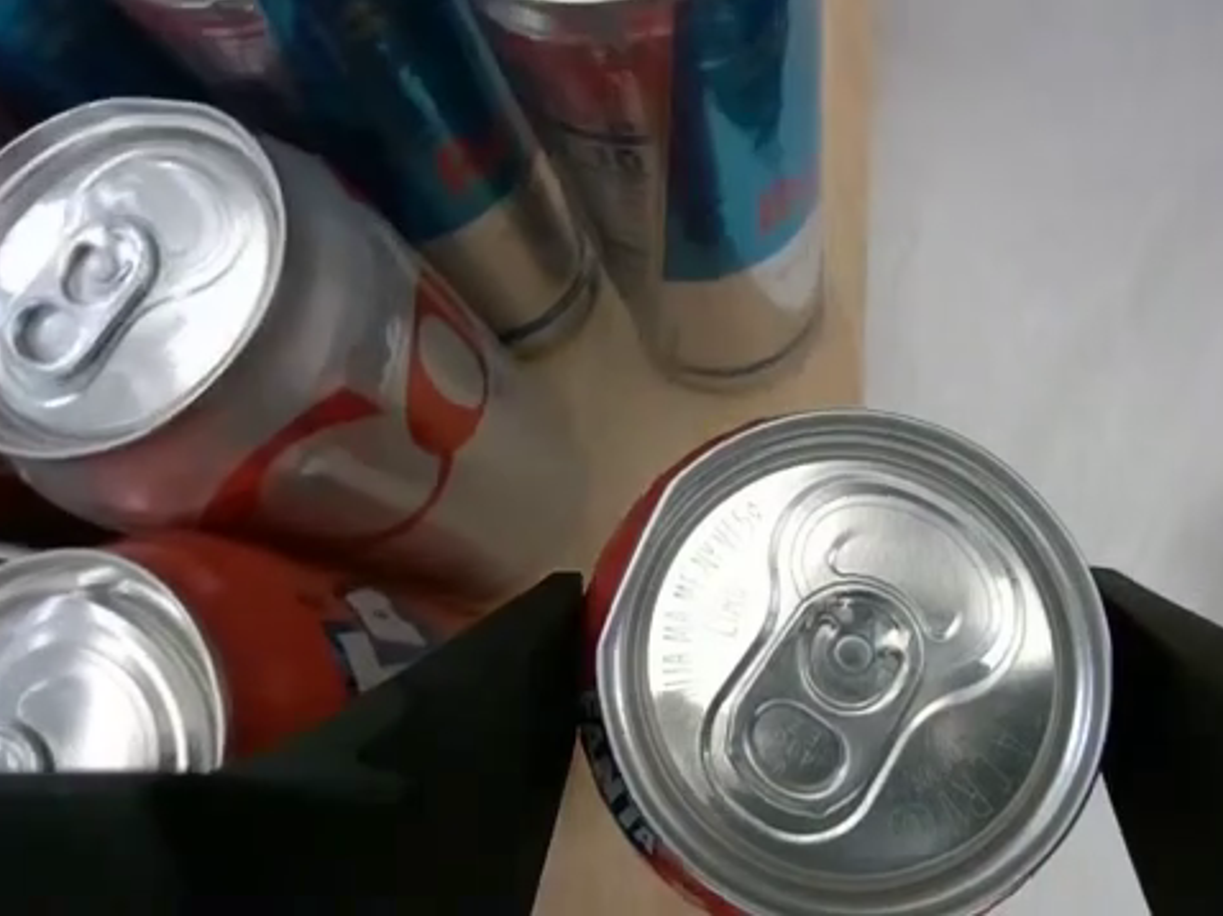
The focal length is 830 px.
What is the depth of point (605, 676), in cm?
8.5
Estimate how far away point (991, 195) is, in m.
0.398
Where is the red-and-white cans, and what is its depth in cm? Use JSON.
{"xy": [136, 300], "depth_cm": 10.9}
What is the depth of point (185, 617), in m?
0.098
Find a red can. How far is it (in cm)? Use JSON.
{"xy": [840, 666], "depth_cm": 8.5}
